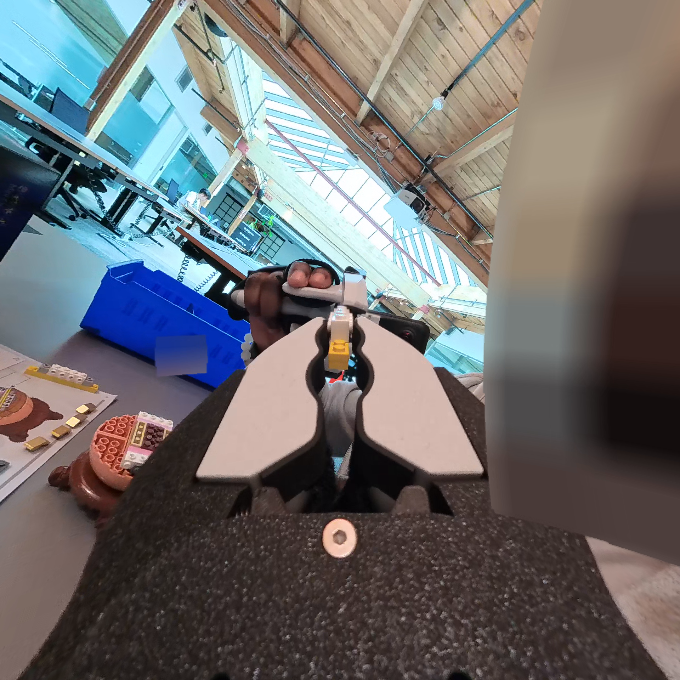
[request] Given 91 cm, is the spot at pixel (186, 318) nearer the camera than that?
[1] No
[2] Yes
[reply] [2] Yes
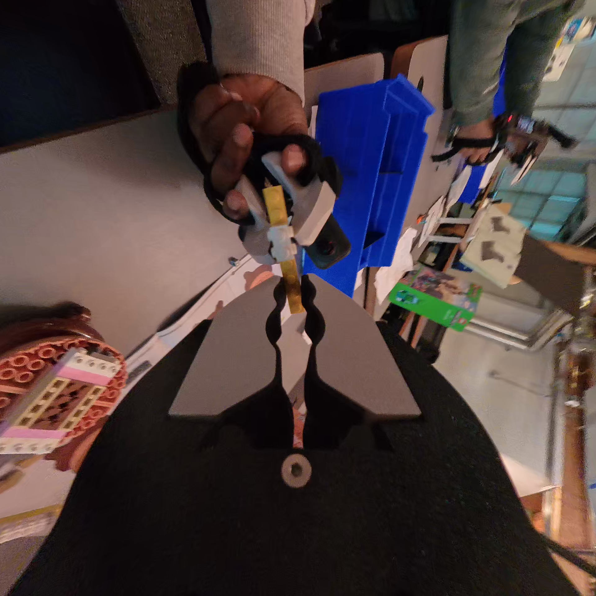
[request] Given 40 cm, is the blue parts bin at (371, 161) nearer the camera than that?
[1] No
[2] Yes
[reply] [2] Yes
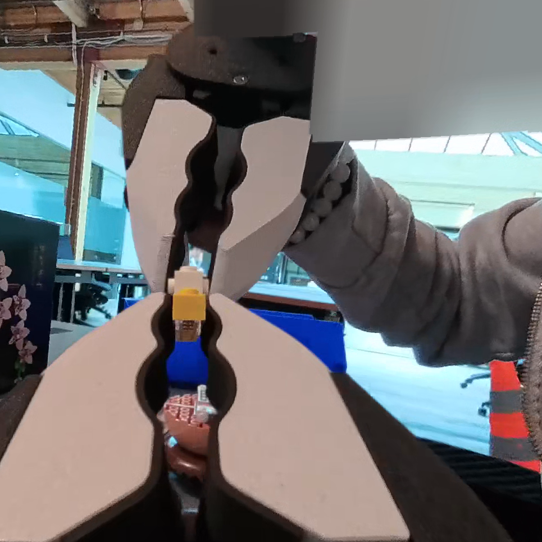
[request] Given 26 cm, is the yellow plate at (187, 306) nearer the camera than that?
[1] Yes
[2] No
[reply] [1] Yes
